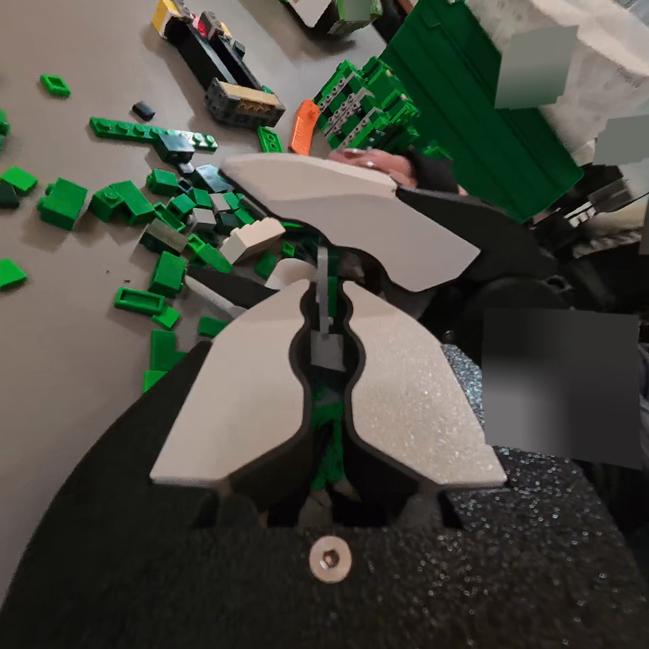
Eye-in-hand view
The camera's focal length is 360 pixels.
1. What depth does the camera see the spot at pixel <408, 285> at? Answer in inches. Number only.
5.3
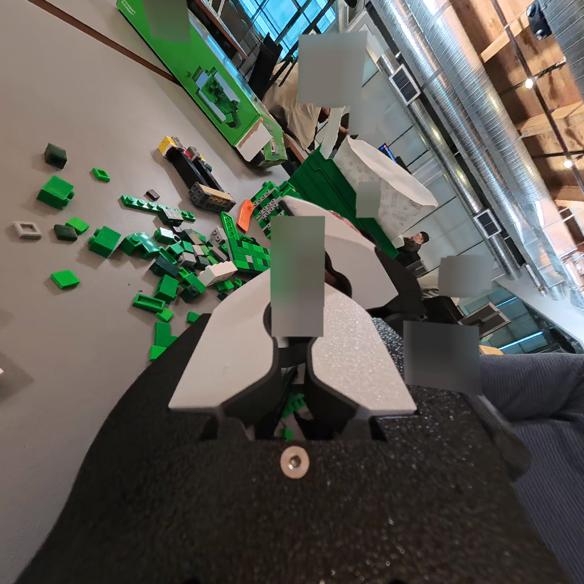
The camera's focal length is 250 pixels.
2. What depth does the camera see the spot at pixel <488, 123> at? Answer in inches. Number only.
145.4
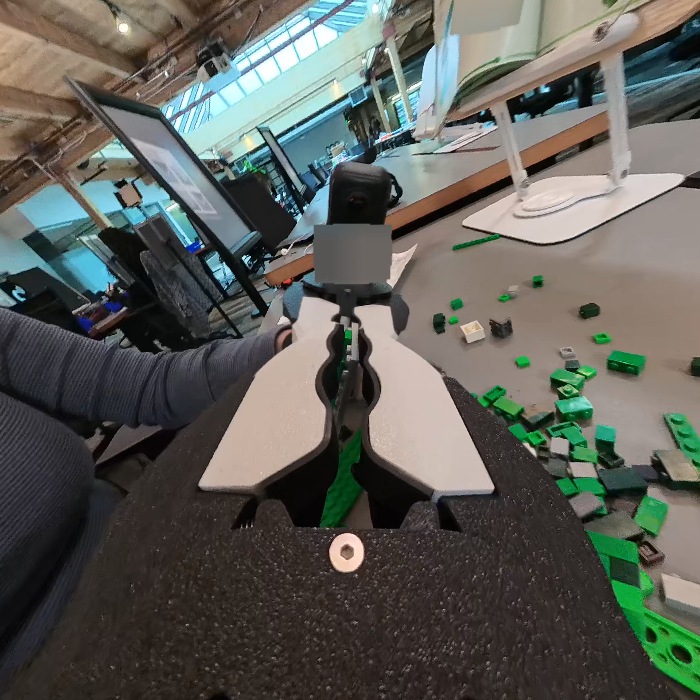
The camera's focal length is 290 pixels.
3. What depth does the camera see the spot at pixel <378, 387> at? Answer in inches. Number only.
3.6
